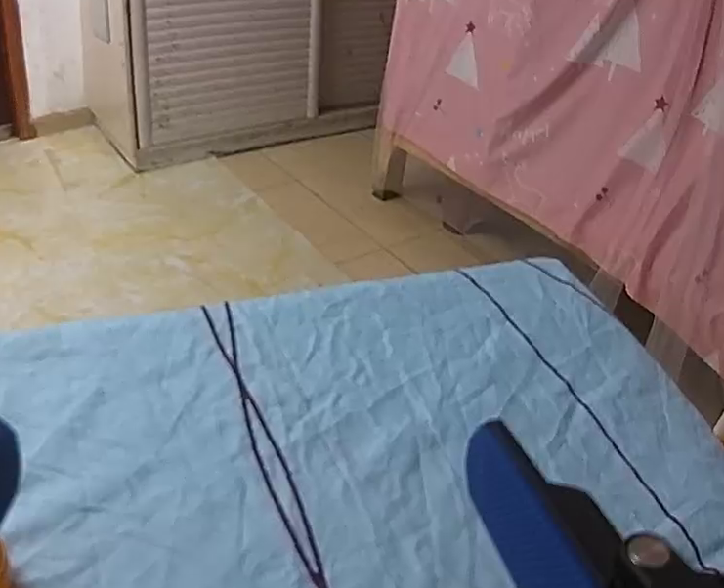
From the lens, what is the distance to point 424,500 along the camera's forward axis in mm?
248

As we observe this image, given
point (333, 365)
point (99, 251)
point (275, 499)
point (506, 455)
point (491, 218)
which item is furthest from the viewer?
point (491, 218)

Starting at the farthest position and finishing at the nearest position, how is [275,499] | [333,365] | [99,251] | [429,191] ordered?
[429,191], [99,251], [333,365], [275,499]

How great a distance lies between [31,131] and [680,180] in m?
2.372

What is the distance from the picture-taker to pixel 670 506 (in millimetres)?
255

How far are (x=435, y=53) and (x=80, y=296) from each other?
121.9 centimetres

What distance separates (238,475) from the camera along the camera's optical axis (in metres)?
0.245

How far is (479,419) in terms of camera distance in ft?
0.953

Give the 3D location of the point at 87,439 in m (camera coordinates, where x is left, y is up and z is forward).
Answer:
(0.120, -0.066, 0.243)

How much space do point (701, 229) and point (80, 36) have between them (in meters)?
2.311

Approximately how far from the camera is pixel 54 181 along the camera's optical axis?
193.3 centimetres

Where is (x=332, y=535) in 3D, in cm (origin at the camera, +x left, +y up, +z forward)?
(0.9, -9.6, 22.8)

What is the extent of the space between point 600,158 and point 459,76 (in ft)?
1.607

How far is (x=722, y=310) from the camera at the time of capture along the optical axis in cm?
117.5

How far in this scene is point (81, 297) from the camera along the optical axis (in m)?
1.453

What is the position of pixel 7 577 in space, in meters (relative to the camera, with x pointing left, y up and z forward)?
(0.124, -0.107, 0.174)

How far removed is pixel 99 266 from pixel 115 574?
1.534m

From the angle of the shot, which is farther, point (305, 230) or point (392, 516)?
point (305, 230)

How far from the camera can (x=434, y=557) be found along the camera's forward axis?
0.226 metres

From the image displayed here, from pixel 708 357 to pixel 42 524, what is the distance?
136.3cm

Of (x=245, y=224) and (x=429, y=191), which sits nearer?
(x=245, y=224)

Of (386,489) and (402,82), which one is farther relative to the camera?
(402,82)

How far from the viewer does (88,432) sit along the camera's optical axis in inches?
9.70
